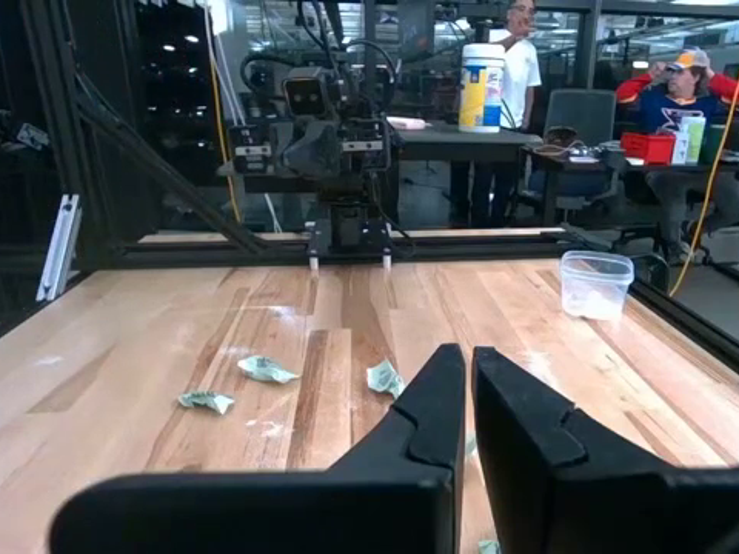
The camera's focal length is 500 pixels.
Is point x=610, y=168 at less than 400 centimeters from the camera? yes
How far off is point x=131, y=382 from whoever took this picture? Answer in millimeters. 473
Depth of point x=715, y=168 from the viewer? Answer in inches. 96.1
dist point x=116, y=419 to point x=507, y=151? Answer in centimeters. 117.0
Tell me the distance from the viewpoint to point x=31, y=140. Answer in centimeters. 88.3
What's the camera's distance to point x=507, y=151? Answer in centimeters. 132.9
